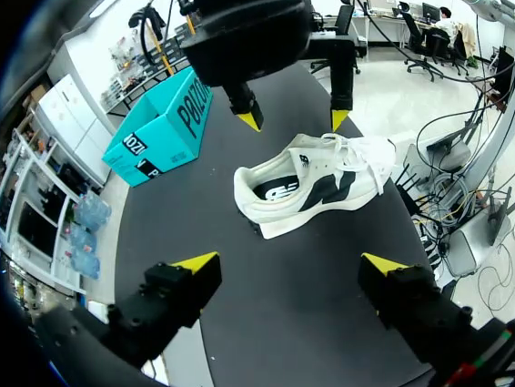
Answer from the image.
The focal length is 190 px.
I'm about to grab the shoe near [330, 171]. How wide is it, in centimetres? Digits only.
12.5
When you look at this picture and think about how far things are from the camera, which would you say is nearer, the teal shoebox or the insole?
insole
For the log: distance between the shoe near [330, 171] and the teal shoebox near [158, 137], in centimetres? Digits only.
39.5
